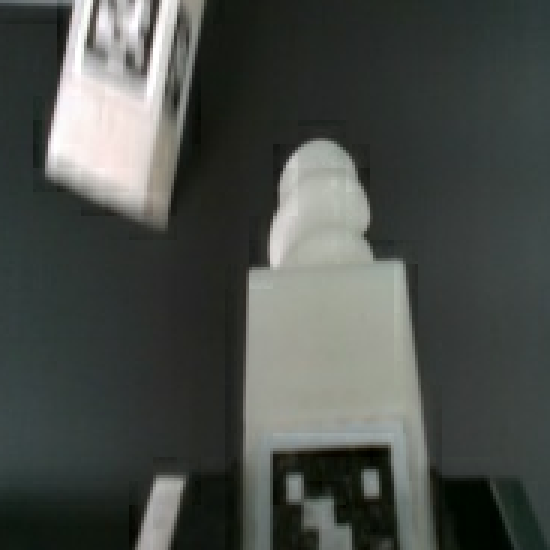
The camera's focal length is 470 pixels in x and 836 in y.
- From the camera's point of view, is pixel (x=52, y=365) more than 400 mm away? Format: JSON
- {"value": false}
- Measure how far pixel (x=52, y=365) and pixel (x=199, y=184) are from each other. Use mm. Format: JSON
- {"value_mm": 62}
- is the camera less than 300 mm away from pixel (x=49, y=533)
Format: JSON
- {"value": true}
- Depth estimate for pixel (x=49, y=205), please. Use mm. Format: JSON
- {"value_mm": 173}
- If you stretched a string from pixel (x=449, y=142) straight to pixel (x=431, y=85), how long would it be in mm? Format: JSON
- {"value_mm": 13}
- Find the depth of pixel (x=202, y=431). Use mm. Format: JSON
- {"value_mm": 170}
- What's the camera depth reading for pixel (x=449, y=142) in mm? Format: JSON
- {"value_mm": 170}
